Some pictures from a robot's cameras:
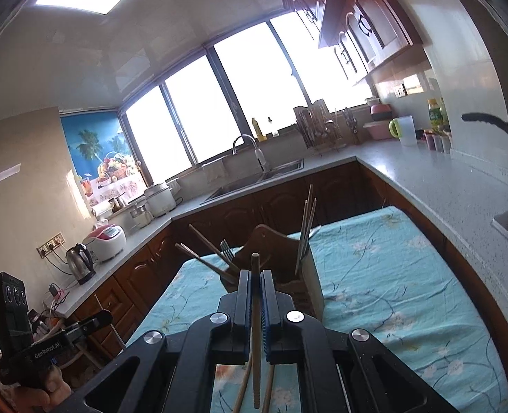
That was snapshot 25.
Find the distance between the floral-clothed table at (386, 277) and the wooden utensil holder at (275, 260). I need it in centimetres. 23.0
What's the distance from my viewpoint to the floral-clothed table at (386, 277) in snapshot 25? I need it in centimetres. 34.4
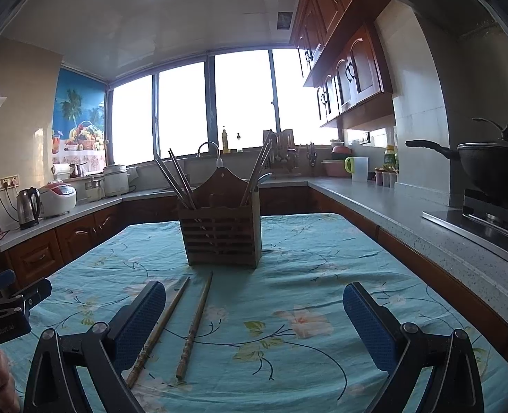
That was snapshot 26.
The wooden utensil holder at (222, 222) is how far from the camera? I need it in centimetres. 37.9
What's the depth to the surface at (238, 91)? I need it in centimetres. 201.1
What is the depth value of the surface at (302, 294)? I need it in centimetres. 28.4
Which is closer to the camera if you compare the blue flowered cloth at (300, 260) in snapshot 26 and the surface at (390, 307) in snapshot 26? surface at (390, 307) in snapshot 26
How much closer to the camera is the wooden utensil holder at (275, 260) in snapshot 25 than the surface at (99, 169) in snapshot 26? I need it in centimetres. 161.3
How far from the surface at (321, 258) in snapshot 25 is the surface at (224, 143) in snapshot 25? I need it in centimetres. 182.9
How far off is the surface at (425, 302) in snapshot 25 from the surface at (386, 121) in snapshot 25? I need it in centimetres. 144.6
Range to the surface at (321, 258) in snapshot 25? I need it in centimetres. 50.4
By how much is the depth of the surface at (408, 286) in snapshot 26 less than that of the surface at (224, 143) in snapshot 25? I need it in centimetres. 184.9
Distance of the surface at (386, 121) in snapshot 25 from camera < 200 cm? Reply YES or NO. YES
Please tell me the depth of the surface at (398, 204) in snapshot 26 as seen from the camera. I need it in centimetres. 56.3
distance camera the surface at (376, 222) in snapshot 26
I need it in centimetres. 48.8
